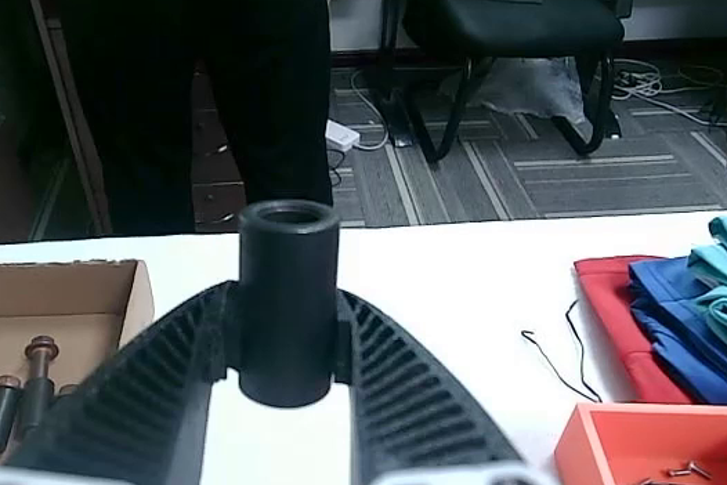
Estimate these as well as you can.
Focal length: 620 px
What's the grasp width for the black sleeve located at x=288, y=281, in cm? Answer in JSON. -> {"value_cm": 2.1}
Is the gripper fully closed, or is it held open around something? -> Held partly open, gripping a black cylinder
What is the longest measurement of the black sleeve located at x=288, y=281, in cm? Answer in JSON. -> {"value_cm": 4.7}
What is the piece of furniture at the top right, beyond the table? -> A black chair
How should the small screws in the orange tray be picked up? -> One at a time, with a gentle, precise grip
